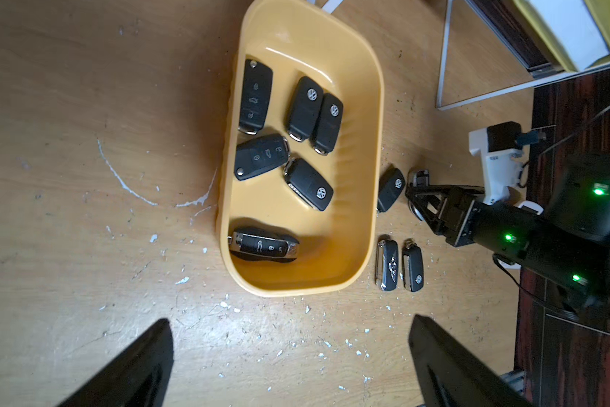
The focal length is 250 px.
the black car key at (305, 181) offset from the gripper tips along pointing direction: 0.193 meters.
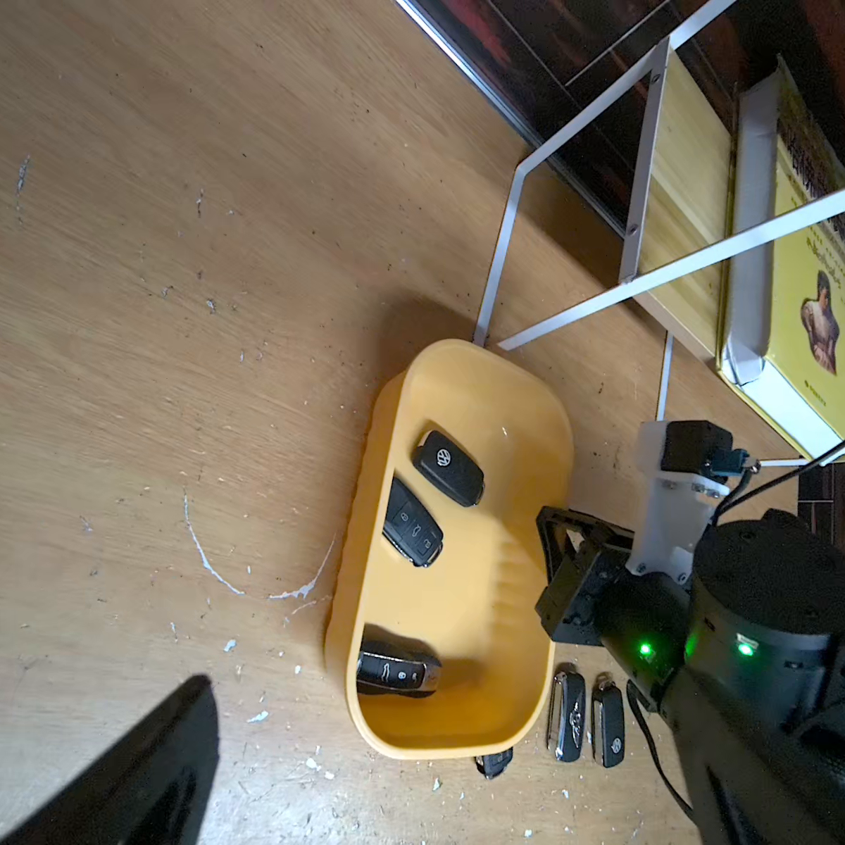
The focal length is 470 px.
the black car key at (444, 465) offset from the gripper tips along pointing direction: 0.261 meters.
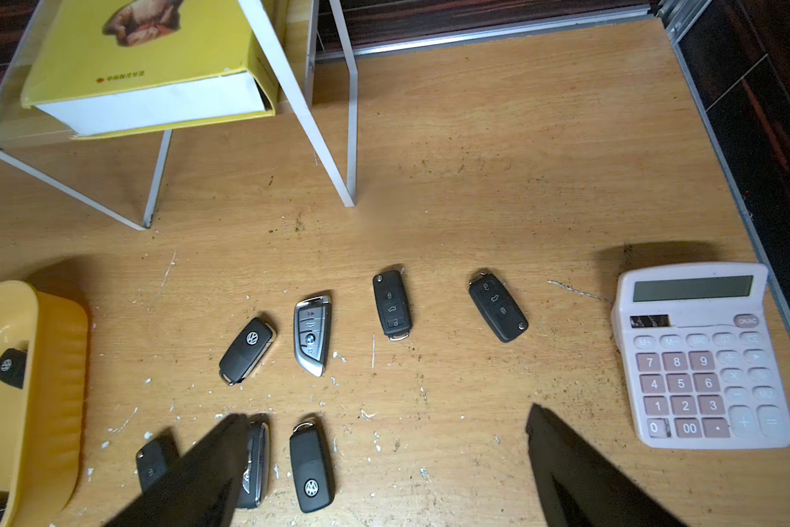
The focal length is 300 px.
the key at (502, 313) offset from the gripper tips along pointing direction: 0.184 meters.
